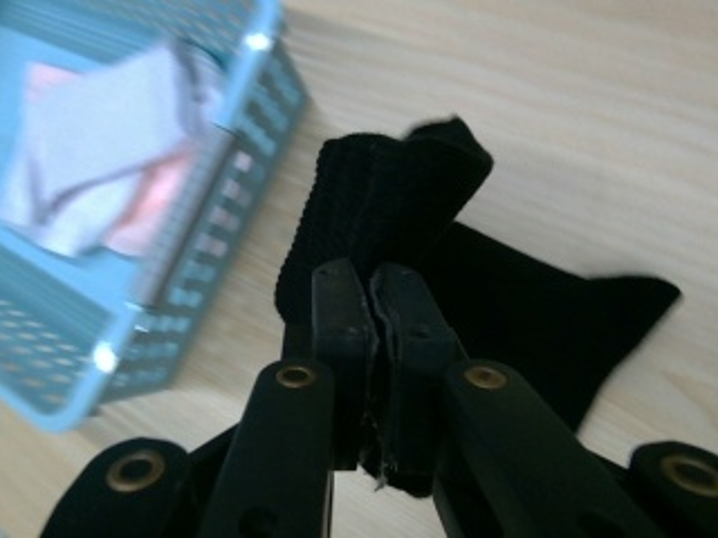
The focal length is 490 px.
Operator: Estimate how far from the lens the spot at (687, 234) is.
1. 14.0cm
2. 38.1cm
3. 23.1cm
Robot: 3
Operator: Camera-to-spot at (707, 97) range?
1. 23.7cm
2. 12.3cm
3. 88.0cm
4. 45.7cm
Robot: 1
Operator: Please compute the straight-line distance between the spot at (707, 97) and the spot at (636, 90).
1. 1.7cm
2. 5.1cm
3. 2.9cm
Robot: 3
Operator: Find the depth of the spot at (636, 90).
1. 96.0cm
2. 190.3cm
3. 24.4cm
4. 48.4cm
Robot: 3
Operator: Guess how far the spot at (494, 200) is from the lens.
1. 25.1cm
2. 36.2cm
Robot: 1
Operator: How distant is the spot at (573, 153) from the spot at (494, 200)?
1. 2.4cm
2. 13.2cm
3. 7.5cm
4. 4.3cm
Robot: 4
